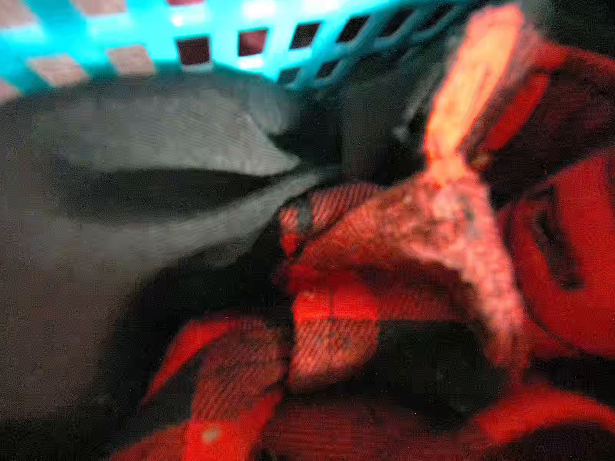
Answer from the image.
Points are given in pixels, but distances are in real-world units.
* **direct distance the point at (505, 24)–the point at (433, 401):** 0.082m
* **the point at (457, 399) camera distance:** 0.062m
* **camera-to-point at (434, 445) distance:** 0.054m
